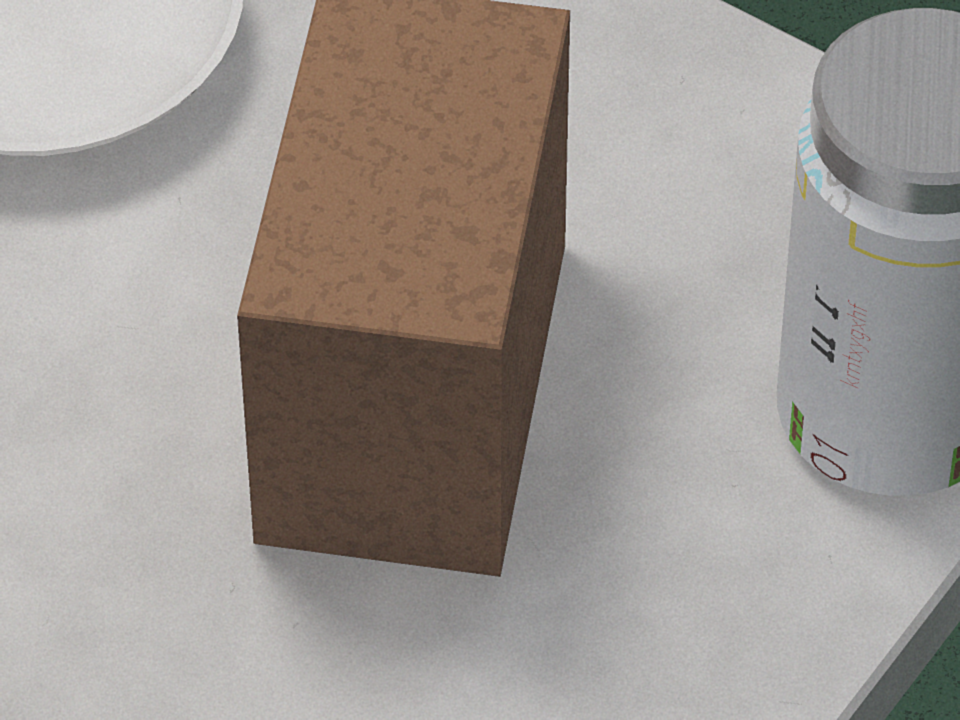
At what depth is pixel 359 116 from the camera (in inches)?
44.25

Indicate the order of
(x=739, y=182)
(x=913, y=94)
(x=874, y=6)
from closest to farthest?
(x=913, y=94)
(x=739, y=182)
(x=874, y=6)

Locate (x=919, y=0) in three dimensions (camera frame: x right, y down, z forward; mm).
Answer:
(235, -192, 2408)

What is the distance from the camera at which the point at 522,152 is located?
111.7cm

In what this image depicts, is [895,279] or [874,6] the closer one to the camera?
[895,279]

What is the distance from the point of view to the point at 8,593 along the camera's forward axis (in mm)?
1154

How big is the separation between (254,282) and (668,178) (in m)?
0.183

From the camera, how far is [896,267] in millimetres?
1091

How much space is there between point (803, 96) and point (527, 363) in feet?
0.487

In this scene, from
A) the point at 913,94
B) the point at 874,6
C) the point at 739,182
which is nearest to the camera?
the point at 913,94

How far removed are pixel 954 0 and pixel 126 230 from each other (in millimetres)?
1242

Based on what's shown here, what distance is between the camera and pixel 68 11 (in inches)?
50.01

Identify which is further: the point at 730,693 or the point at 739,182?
the point at 739,182

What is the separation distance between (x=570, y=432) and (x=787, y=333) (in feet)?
0.228

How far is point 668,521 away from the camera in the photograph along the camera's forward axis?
1167 mm

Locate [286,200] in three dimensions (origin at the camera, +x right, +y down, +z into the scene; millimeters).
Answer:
(-48, -39, 1107)

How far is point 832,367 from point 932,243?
0.204ft

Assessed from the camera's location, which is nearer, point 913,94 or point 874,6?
point 913,94

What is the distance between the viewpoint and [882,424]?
1141 mm

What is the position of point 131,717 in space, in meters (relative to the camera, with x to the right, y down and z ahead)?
(-0.087, 0.090, 1.130)

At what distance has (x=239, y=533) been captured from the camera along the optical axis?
1165 mm

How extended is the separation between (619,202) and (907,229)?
0.164m

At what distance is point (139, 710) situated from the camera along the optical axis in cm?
113.2
